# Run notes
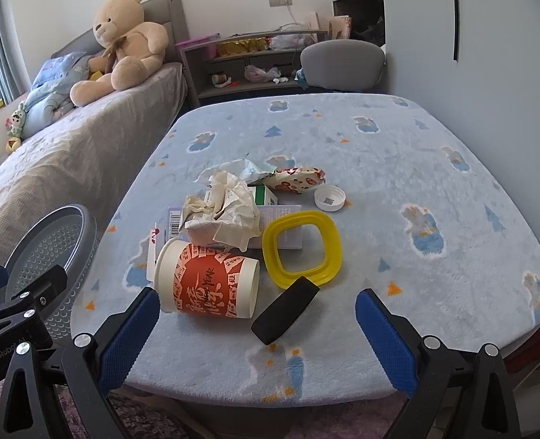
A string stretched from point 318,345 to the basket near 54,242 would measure 0.53 meters.
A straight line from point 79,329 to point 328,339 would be 0.28 meters long.
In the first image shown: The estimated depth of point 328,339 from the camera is 0.19 meters.
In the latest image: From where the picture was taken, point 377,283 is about 0.22 meters away.
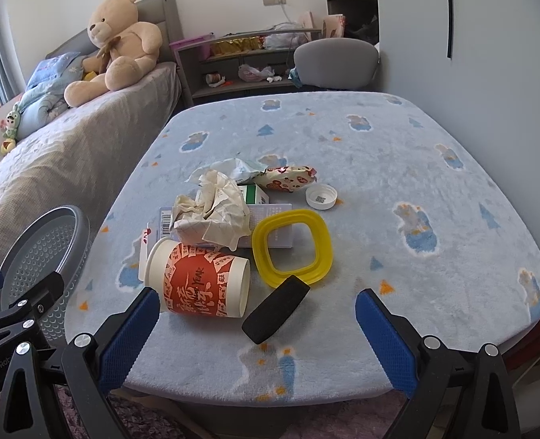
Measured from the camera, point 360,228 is 0.27 meters away.
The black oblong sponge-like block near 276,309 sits 0.18 meters from the camera.
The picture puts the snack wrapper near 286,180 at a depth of 0.30 meters.
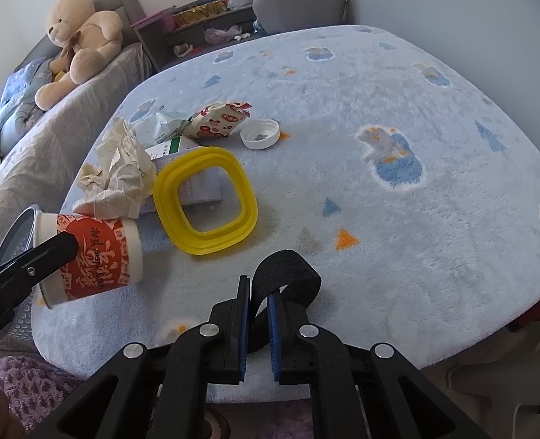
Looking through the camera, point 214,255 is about 0.18 meters away.
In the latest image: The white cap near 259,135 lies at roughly 0.25 meters from the camera.
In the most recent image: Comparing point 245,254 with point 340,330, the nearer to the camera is point 340,330.
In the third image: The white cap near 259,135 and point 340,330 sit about 0.20 meters from each other.
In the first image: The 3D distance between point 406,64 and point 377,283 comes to 0.84 meters.
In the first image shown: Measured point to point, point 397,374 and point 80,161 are 0.93 meters apart.
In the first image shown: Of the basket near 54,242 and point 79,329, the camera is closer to point 79,329.
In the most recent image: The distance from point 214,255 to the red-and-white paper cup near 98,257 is 0.09 meters.
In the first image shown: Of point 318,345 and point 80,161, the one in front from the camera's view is point 318,345.
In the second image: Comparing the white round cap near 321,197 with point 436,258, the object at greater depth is the white round cap near 321,197.
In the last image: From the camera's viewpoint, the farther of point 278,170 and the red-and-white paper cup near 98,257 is point 278,170.
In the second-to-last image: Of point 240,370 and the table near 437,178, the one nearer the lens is point 240,370.
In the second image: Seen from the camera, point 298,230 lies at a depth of 0.28 meters.
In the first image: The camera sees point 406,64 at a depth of 0.65 meters.
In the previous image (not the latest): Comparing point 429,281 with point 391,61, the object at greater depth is point 391,61.
